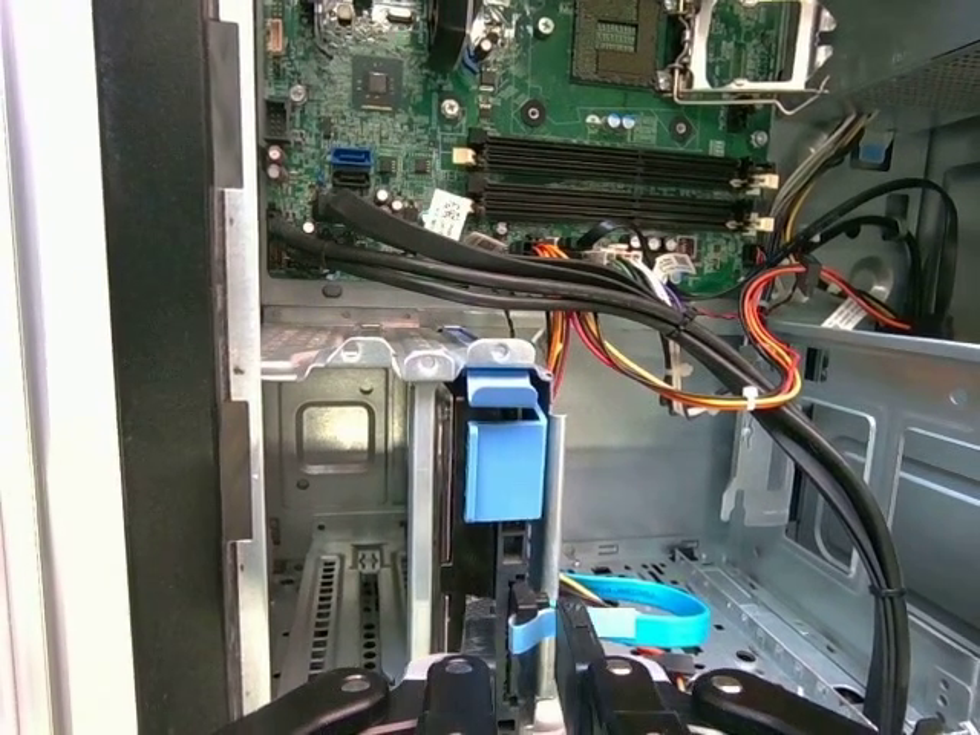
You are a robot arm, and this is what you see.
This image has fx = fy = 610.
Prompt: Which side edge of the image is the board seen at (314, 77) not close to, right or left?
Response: right

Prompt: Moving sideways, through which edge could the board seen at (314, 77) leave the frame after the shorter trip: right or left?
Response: left

